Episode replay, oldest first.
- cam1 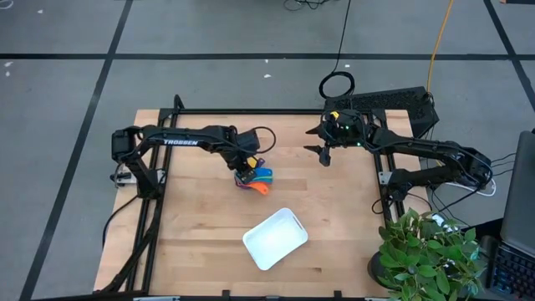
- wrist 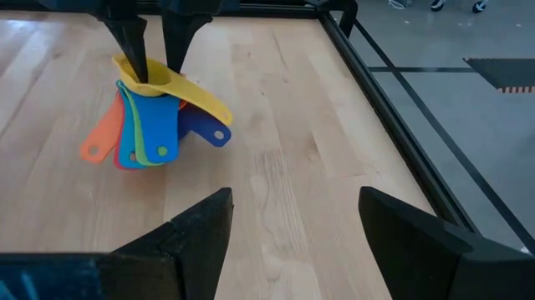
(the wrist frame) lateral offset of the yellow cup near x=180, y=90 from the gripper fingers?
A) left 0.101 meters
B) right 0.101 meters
A
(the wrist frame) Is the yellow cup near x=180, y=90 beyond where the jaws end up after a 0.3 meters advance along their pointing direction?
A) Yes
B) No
B
